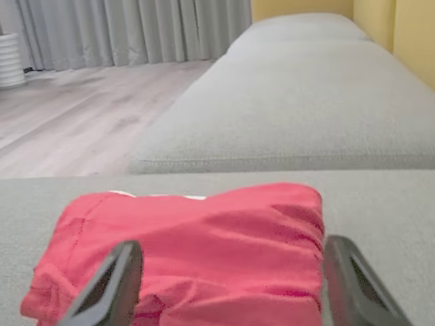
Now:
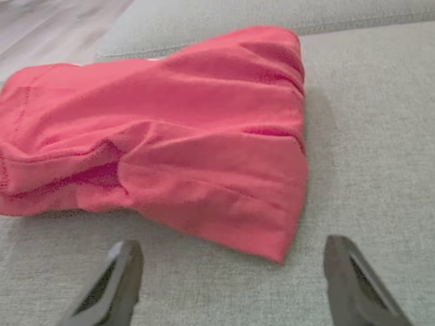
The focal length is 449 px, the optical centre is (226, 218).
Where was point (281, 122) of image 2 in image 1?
[302, 282]
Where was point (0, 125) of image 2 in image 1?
[55, 253]
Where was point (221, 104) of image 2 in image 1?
[251, 260]
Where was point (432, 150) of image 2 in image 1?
out of view
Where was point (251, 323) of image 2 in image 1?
out of view
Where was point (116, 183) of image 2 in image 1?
out of view
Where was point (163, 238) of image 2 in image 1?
out of view
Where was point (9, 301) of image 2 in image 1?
out of view
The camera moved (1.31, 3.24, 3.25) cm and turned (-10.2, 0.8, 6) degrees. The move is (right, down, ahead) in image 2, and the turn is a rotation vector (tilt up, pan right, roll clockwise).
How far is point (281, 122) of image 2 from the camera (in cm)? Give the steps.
Same point in image 1: (302, 282)
Lens distortion: small
Without the rotation = (302, 282) rotated by (10.2, -0.8, -6) degrees = (297, 194)
Shift in y = 194 − 122 = 72 px
Pixels from centre = 194 − 218 = -24 px
Depth = (focal length × move down − pixels from centre × move ahead) / shift = (449 × 3.24 − (-24) × 3.25) / 72 = (1454.76 − (-78)) / 72 = 1532.76 / 72 = 21.3 cm
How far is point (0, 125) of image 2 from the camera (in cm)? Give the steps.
Same point in image 1: (55, 253)
Lens distortion: small
Without the rotation = (55, 253) rotated by (10.2, -0.8, -6) degrees = (48, 191)
Shift in y = 191 − 125 = 66 px
Pixels from centre = 191 − 218 = -27 px
Depth = (focal length × move down − pixels from centre × move ahead) / shift = (449 × 3.24 − (-27) × 3.25) / 66 = (1454.76 − (-87.75)) / 66 = 1542.51 / 66 = 23.4 cm
